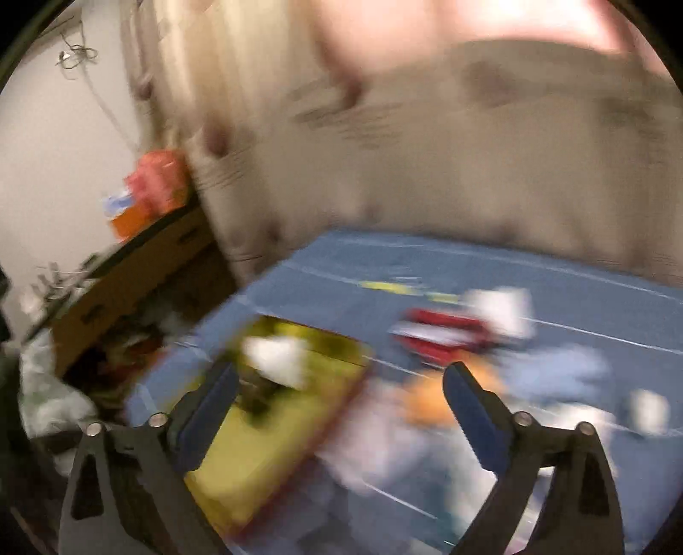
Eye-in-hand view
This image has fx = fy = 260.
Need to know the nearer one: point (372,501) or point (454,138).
Point (372,501).

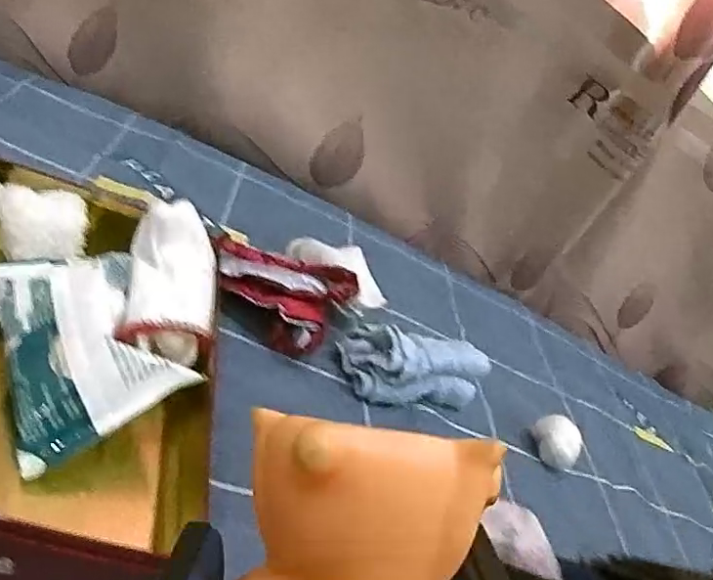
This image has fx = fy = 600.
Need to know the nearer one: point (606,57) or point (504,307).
Point (606,57).

